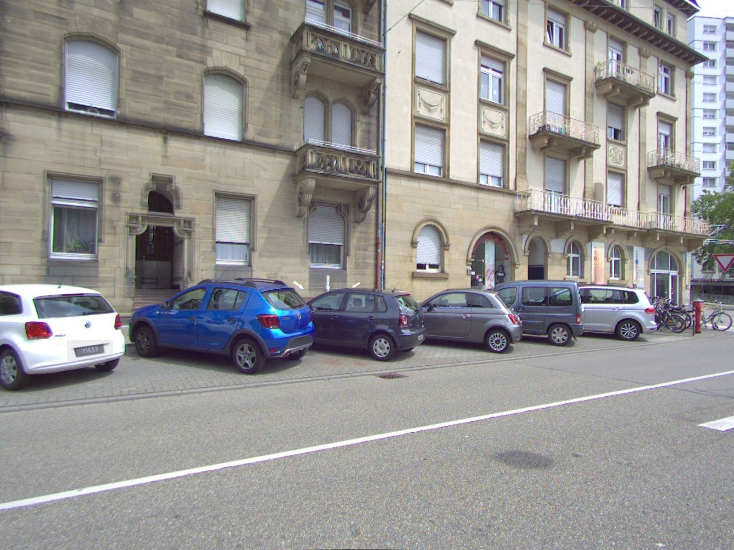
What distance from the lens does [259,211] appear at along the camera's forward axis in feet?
47.1

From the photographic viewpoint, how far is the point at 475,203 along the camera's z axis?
19350 mm

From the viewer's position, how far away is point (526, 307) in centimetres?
1307

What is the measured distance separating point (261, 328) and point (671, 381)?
23.0 ft

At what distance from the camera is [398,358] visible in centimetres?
982

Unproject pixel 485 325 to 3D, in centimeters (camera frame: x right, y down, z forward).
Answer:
(300, 125, 1152)

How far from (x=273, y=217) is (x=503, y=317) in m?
7.77

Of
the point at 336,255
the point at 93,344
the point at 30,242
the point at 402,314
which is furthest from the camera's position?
the point at 336,255

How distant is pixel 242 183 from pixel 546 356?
9953 millimetres

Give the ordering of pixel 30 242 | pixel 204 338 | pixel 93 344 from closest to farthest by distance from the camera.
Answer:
pixel 93 344 → pixel 204 338 → pixel 30 242

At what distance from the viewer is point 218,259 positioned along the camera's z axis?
13959mm

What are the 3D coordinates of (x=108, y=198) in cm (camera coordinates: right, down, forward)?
(-703, -199, 1216)

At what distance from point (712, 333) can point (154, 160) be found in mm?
18809

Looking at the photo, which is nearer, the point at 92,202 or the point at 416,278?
the point at 92,202

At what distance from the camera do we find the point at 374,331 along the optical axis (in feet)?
32.2

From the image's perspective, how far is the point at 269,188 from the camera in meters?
14.6

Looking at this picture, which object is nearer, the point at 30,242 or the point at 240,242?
the point at 30,242

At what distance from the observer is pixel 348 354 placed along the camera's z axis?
32.3 feet

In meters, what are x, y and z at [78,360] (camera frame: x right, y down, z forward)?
(-4.41, 1.25, 6.82)

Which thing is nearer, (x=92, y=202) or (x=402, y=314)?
(x=402, y=314)

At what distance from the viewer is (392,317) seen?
9.63m

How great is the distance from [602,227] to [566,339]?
13263mm

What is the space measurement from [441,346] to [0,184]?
11.5m
